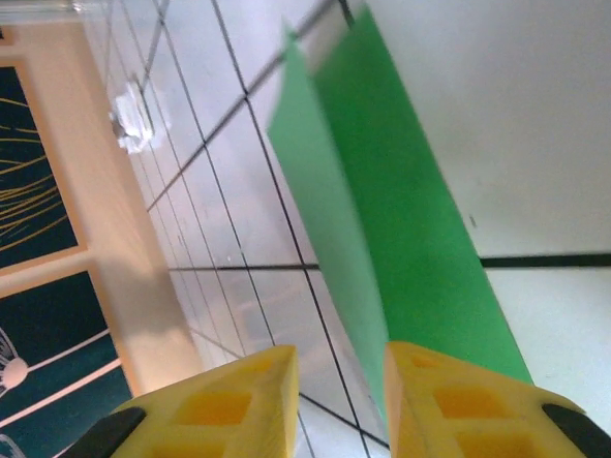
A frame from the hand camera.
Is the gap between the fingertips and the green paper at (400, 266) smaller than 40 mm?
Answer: no
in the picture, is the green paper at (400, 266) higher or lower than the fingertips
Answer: higher
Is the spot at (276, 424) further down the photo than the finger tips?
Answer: yes
